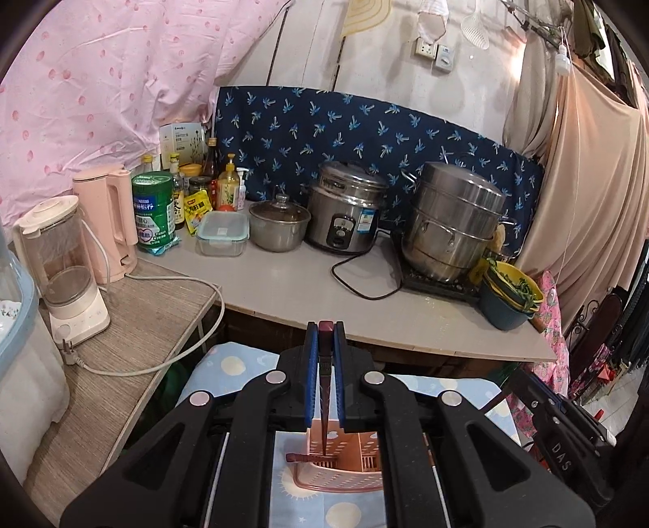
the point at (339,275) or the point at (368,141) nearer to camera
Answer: point at (339,275)
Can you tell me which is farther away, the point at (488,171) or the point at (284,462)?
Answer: point at (488,171)
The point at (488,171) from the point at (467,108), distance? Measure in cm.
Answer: 30.0
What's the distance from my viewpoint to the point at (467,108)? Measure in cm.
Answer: 80.7
